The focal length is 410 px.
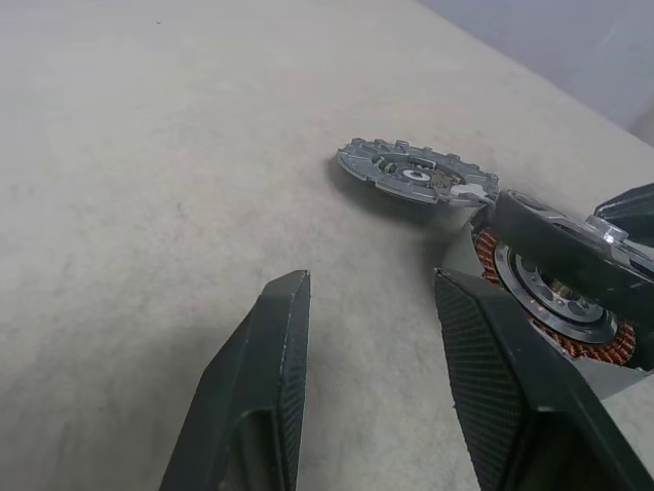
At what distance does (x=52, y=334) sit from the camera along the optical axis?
106 millimetres

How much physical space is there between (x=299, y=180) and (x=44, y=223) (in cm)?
10.4

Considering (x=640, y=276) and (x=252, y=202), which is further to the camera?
(x=252, y=202)

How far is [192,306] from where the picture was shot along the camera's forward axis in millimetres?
126

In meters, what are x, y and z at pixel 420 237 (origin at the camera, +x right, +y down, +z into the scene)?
(0.045, -0.004, 0.194)

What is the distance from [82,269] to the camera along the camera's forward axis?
4.82 inches

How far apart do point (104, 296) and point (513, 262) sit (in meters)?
0.144

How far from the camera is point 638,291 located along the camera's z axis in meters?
0.124

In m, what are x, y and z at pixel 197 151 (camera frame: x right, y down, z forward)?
(-0.059, -0.043, 0.184)

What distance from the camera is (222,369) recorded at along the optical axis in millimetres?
66

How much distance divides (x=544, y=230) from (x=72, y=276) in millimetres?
153

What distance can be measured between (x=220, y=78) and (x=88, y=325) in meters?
0.182

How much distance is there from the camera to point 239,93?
0.237 meters

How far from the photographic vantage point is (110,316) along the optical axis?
11.4 cm

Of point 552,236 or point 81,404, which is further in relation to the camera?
point 552,236

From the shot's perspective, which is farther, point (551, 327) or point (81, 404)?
point (551, 327)

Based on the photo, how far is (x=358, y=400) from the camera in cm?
12.1

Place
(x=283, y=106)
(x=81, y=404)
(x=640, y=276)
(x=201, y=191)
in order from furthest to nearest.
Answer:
(x=283, y=106) → (x=201, y=191) → (x=640, y=276) → (x=81, y=404)

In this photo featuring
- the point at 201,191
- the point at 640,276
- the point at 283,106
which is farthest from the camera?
the point at 283,106

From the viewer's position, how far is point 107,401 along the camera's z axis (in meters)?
0.098

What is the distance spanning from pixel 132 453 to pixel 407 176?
6.00 inches

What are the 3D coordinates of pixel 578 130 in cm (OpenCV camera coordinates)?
(24.6, -11.2, 39.0)

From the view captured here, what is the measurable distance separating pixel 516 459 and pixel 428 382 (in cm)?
7.3
